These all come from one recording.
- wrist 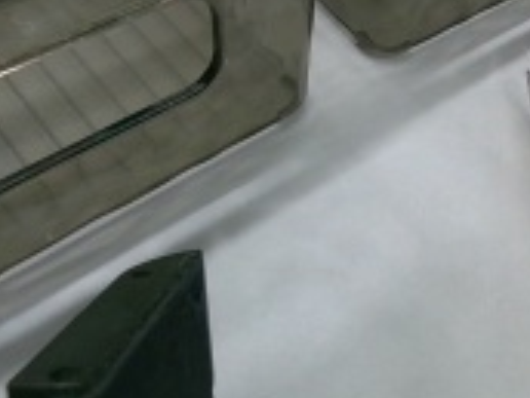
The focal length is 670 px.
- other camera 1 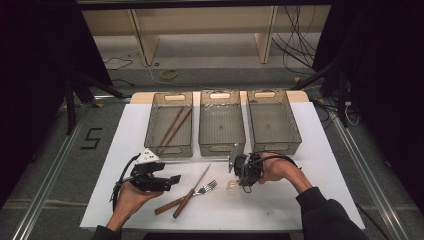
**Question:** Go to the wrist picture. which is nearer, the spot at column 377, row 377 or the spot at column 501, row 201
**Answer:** The spot at column 377, row 377.

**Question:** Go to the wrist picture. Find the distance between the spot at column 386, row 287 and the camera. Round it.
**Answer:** 7in.

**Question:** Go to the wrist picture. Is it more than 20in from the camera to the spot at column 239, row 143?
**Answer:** No.

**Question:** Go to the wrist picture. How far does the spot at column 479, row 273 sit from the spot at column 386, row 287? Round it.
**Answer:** 1in.

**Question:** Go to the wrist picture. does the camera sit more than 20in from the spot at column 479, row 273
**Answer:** No.

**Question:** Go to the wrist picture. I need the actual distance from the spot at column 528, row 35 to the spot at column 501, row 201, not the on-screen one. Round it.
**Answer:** 3in.

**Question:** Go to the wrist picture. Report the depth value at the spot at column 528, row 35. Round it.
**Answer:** 9in.

